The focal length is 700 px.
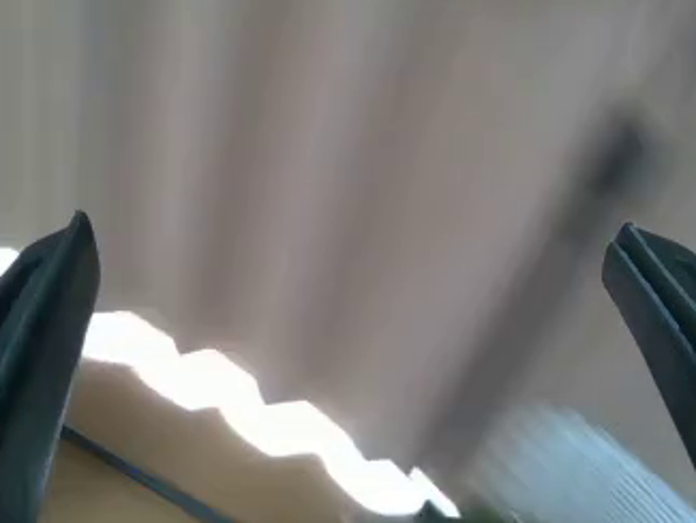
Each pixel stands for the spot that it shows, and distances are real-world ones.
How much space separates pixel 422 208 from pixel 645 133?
25.2cm

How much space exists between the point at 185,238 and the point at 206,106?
21.8cm

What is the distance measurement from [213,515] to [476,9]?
2.410 ft

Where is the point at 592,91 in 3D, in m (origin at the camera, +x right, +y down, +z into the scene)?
(0.238, -0.166, 0.701)

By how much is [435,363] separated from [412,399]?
0.275 feet

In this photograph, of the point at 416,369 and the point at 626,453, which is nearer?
the point at 626,453

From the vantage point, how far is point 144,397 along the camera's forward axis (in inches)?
42.29

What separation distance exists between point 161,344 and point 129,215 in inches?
9.43

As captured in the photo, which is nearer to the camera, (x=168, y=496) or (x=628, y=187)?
(x=628, y=187)

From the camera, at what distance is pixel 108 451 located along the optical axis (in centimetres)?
98.9

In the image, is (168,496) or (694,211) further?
(168,496)

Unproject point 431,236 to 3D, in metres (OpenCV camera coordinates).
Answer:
(0.099, -0.029, 0.856)

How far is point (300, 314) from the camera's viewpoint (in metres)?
0.998

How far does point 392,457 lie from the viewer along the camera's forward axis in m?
1.099

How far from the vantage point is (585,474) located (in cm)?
72.1

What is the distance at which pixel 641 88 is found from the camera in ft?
2.247

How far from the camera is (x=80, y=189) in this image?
1.012 meters

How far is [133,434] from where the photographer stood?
1023mm

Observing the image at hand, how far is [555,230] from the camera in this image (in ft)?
2.614

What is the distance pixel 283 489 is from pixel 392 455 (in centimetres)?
18.3

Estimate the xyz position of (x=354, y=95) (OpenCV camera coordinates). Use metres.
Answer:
(0.006, -0.185, 0.789)
